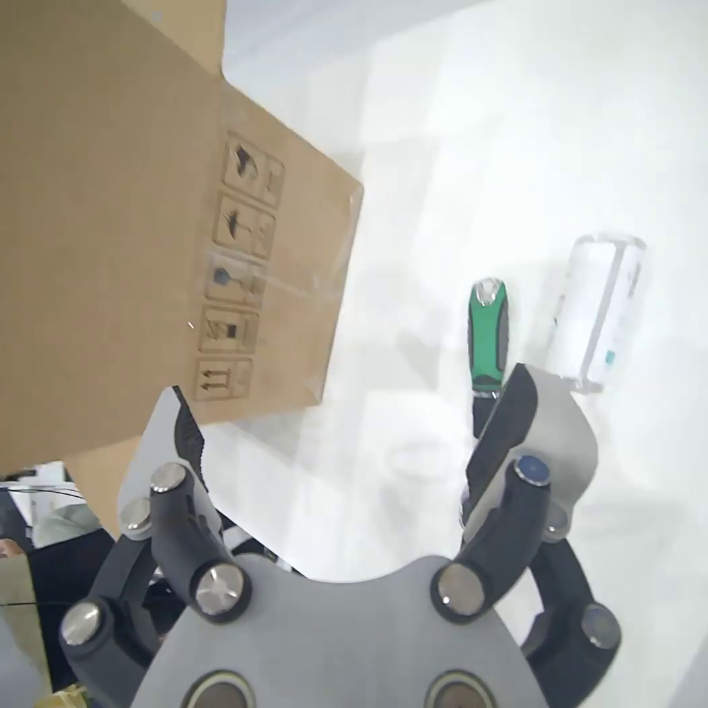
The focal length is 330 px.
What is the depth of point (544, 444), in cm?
7.6
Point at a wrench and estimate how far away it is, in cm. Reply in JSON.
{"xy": [487, 336], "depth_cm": 24.7}
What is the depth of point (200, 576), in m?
0.061
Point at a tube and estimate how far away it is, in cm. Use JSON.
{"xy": [597, 310], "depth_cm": 19.9}
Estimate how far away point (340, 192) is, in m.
0.313
